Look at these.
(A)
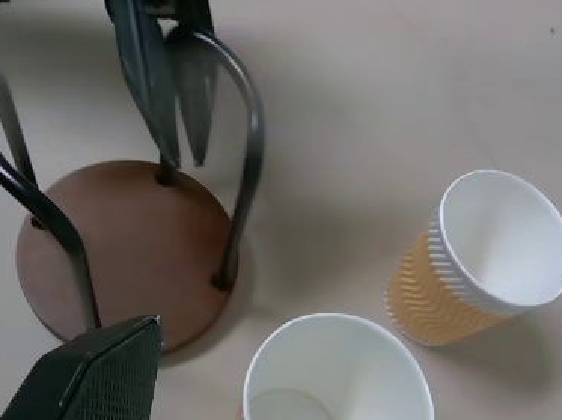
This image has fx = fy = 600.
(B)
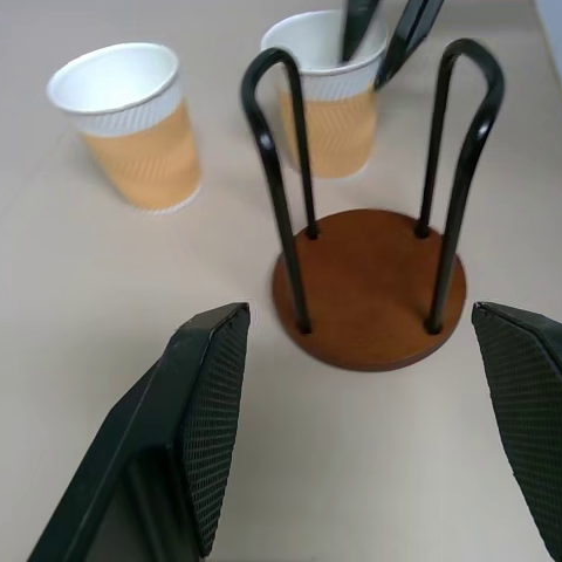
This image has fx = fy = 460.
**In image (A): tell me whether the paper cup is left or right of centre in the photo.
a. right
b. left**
a. right

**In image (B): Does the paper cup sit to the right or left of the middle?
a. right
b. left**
b. left

